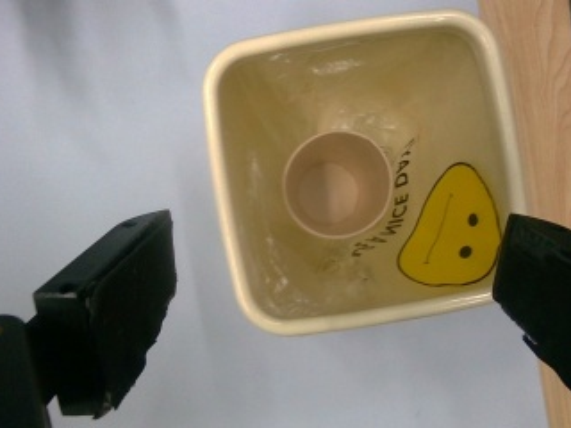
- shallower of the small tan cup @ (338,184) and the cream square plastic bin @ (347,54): The cream square plastic bin.
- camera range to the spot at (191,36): 34.4 cm.
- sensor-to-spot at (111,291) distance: 6.7 cm.
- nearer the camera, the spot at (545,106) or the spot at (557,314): The spot at (557,314).
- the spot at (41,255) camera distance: 35.1 cm.
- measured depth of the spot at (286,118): 27.5 cm.
